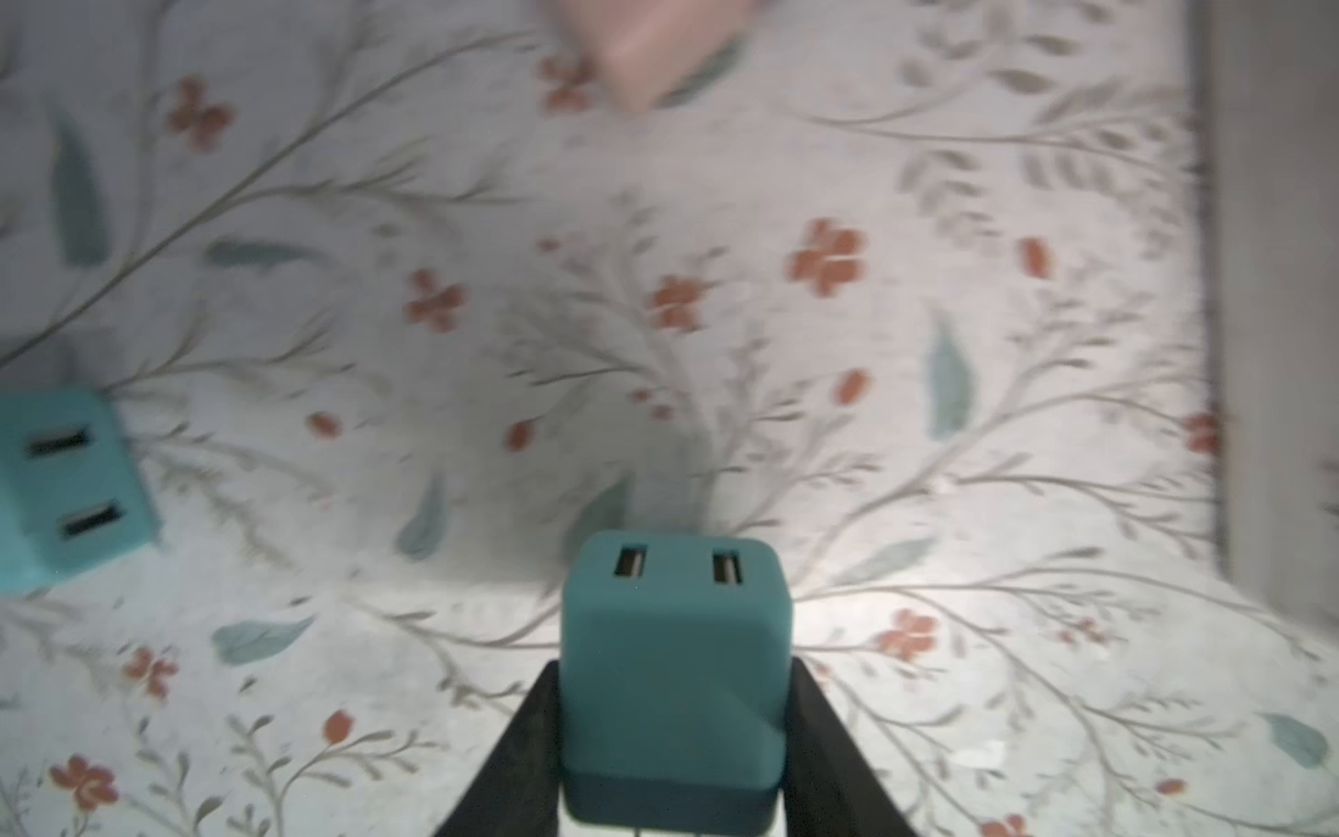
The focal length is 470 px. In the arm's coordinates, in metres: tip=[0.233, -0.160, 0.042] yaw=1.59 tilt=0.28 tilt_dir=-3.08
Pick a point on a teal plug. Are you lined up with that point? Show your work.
Teal plug: pixel (676, 605)
Where the gripper would land: (666, 690)
Gap right in the image ≈ 0.001 m
Gap up in the image ≈ 0.026 m
Image right, in the arm's axes = (cos(yaw), sin(yaw)) = (cos(1.59), sin(1.59)) = (-0.019, 1.000)
Image up, in the arm's axes = (-sin(yaw), cos(yaw)) = (-1.000, -0.019)
Move = gap right × image right + gap up × image up = 0.001 × (-0.019, 1.000) + 0.026 × (-1.000, -0.019) = (-0.026, 0.001) m
New position = tip + move = (0.233, -0.160) + (-0.026, 0.001) = (0.207, -0.159) m
Length of the move = √((-0.026)² + 0.001²) = 0.026 m
Lined up (within 0.02 m)? 0.026 ≥ 0.02, so no
